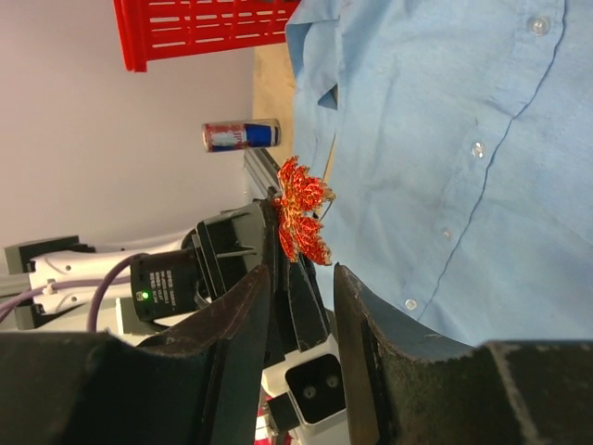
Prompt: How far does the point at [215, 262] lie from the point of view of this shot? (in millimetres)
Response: 230 mm

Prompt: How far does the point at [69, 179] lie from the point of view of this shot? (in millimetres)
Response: 757 mm

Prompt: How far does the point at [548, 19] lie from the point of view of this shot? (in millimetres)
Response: 213 mm

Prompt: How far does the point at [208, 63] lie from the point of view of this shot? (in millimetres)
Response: 732 mm

